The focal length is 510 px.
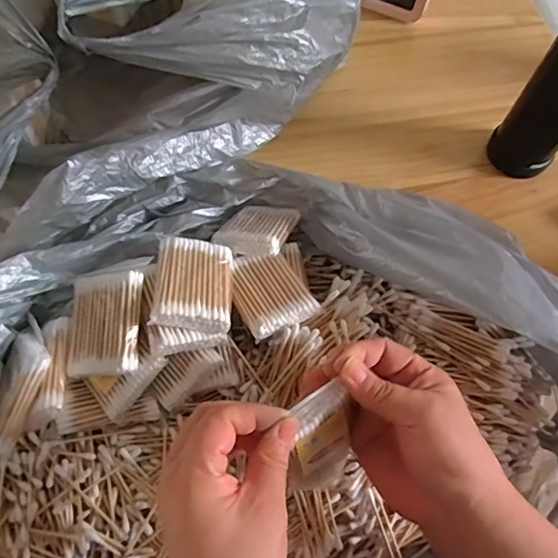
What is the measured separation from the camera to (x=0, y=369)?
0.357 meters

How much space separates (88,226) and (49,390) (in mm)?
153

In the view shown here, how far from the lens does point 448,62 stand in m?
0.659

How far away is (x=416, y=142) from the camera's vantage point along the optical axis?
1.924 ft

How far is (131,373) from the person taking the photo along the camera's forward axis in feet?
1.184

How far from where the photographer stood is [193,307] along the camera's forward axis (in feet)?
1.196

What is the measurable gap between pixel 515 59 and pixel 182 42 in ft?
1.591

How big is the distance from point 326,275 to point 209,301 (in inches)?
5.50

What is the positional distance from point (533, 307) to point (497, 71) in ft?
1.358

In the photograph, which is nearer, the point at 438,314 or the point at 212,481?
the point at 212,481

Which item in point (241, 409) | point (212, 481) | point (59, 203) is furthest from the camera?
point (59, 203)

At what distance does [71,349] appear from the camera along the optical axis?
1.229 ft

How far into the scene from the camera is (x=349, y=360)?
0.315 metres

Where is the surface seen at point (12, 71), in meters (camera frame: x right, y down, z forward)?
(-0.221, -0.172, 0.426)

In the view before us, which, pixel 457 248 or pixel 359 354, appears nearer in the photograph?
pixel 359 354

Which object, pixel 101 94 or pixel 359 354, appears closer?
pixel 359 354

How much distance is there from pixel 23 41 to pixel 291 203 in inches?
10.10

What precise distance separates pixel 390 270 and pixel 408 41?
42.3 cm

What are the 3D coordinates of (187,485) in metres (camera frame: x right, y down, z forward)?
(-0.047, 0.106, 0.264)

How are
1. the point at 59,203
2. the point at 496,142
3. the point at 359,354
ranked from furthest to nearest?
the point at 496,142 → the point at 59,203 → the point at 359,354

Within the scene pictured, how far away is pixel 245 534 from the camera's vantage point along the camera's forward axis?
0.854ft

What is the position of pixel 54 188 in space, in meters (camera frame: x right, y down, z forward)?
(-0.179, -0.072, 0.408)

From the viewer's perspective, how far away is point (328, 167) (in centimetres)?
55.5
